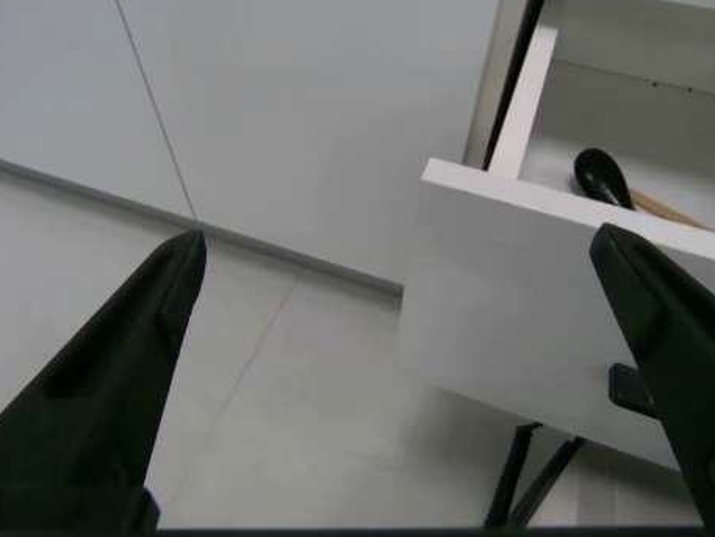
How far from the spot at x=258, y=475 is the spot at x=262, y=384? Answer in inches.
approx. 4.8 in

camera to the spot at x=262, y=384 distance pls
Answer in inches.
approx. 28.0 in

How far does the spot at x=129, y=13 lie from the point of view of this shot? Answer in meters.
approx. 0.533 m

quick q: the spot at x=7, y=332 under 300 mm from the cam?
no

